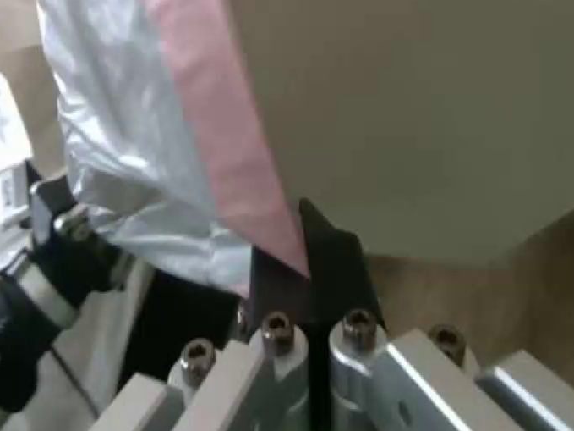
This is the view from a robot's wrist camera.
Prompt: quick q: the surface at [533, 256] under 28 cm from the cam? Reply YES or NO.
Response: NO.

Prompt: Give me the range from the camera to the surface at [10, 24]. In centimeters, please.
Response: 36.3 cm.

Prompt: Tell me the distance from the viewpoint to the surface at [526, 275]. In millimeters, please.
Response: 524 mm.

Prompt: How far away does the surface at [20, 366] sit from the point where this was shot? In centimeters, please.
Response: 27.3 cm.

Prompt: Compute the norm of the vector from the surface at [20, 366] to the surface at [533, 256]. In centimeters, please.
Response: 54.7 cm.

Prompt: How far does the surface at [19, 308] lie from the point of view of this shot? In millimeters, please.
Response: 271 mm.

